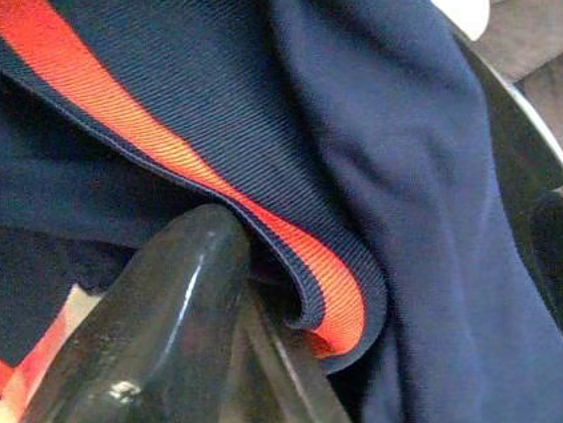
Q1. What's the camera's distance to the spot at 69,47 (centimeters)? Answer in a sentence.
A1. The depth is 8.9 cm.

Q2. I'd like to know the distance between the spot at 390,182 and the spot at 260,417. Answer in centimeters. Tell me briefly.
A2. Approximately 6.1 cm.

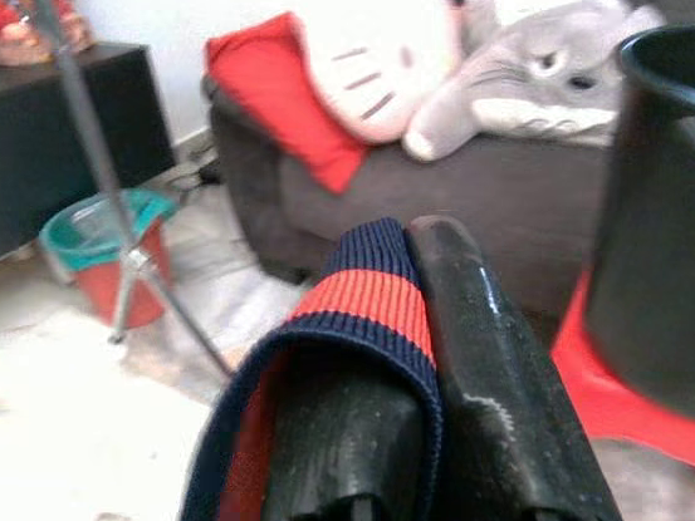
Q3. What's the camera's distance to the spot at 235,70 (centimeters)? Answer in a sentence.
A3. The depth is 91.4 cm.

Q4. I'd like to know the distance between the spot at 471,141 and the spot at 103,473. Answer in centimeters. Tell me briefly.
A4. Approximately 89.9 cm.

